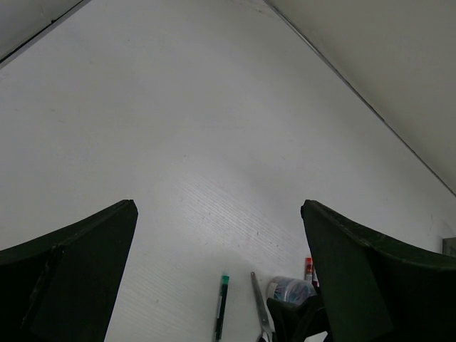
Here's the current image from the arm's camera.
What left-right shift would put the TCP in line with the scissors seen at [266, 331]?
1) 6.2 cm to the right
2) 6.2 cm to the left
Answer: 1
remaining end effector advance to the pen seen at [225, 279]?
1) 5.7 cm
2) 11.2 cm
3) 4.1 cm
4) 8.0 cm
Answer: 1
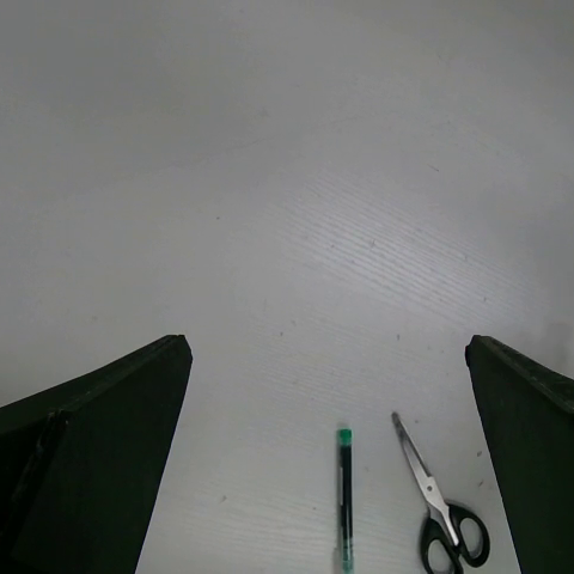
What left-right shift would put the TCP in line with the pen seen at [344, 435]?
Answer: 0.5 cm to the right
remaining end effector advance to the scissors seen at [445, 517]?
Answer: 2.0 cm
